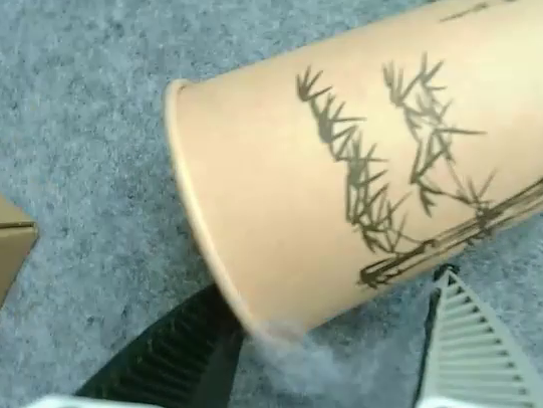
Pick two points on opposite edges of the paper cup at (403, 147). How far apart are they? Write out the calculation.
Actual size ≈ 5.4 cm
Edge pixels: (366, 25), (439, 264)
Size in pixels = sqrt((439 - 366)^2 + (264 - 25)^2) = 250 px
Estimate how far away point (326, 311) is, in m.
0.098
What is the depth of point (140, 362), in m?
0.091
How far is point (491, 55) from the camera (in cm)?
8.5
